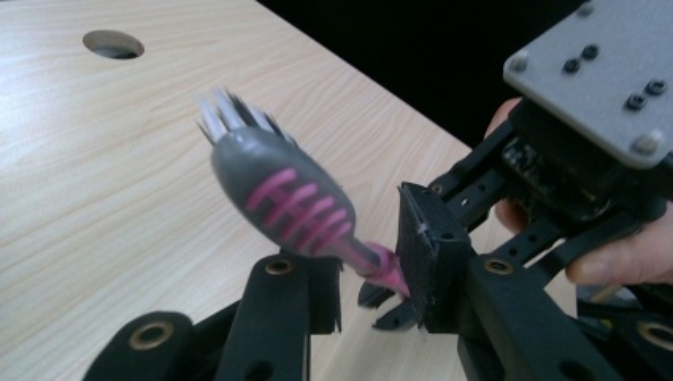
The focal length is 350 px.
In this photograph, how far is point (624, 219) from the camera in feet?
0.453

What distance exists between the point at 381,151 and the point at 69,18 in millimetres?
337

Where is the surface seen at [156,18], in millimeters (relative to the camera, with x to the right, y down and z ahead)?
(-203, -194, 385)

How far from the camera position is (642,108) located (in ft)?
0.339

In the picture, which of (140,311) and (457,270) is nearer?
(457,270)

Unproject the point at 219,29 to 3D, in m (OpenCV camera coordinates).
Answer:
(-0.144, -0.198, 0.421)

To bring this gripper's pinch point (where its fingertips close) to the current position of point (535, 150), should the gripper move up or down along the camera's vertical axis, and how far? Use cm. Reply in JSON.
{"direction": "up", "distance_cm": 2.5}

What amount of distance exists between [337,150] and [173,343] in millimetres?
313

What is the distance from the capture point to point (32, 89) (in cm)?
26.2

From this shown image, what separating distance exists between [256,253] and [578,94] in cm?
20.7

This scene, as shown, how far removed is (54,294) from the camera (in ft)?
0.603

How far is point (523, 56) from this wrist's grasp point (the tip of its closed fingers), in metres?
0.076

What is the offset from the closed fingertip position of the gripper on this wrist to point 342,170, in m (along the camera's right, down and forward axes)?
(-0.004, -0.027, 0.228)

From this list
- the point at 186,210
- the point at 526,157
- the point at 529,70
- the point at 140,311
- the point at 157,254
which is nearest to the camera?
the point at 529,70

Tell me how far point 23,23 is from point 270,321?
398mm

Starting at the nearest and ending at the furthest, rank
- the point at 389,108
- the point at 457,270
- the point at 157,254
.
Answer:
the point at 457,270, the point at 157,254, the point at 389,108

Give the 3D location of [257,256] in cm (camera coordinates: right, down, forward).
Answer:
(-5.6, 4.7, 24.5)

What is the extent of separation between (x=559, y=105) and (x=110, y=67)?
0.350 meters

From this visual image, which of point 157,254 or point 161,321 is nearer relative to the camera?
point 161,321

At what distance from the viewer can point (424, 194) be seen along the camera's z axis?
0.101 metres

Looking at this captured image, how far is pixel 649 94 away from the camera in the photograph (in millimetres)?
104

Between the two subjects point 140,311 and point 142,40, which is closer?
point 140,311

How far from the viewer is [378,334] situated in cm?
24.2

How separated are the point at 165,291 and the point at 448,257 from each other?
0.188 m

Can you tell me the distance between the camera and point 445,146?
0.454 meters

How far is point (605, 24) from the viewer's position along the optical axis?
0.368 ft

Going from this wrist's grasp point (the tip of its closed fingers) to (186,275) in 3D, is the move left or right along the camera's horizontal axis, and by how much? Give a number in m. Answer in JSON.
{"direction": "left", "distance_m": 0.105}
